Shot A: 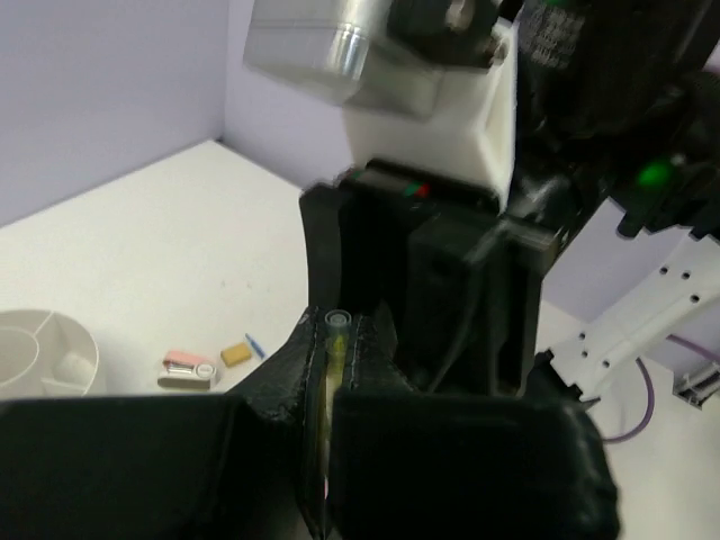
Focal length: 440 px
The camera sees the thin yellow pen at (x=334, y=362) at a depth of 99 mm.
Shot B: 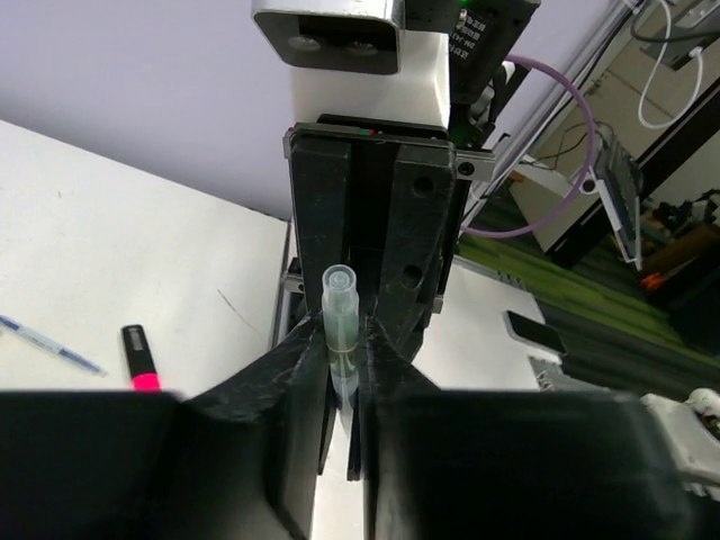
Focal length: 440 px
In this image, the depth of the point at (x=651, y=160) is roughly 3001 mm.
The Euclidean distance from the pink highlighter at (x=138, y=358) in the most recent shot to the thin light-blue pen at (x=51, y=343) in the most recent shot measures 90 mm.
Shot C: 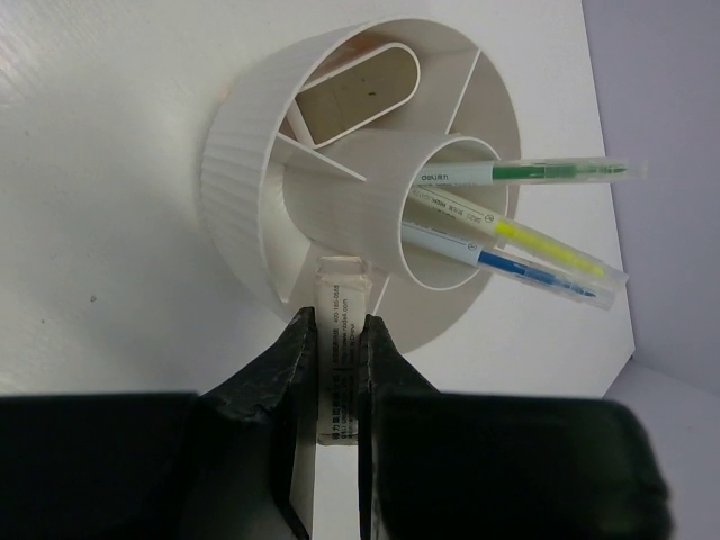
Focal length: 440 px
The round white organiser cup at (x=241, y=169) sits 161 mm from the camera.
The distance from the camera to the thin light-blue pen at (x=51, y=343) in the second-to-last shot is 473 mm.
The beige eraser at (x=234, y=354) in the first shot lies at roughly 557 mm from the camera.
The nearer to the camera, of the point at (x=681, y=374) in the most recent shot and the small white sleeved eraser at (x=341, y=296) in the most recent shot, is the small white sleeved eraser at (x=341, y=296) in the most recent shot.
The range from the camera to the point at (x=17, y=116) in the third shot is 177 mm.
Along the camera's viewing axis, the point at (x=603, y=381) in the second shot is 2612 mm out.
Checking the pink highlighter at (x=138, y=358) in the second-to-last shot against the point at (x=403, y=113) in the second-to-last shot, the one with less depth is the point at (x=403, y=113) in the second-to-last shot.
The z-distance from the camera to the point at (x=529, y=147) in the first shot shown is 174 mm.
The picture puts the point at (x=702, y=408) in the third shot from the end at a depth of 713 mm.
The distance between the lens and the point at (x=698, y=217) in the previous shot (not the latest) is 3939 mm.
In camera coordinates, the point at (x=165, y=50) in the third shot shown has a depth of 200 mm.
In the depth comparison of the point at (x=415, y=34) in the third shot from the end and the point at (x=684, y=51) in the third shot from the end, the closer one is the point at (x=415, y=34) in the third shot from the end.
